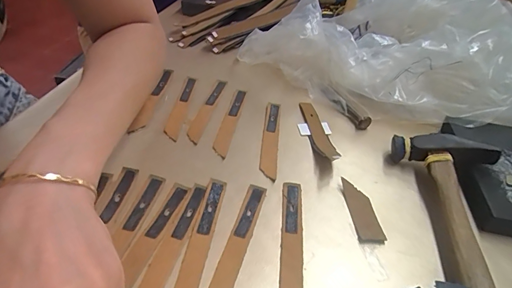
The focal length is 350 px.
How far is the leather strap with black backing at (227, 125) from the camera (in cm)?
39.4
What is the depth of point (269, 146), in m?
0.377
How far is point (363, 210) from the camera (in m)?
0.308
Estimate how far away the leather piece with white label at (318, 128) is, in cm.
38.9
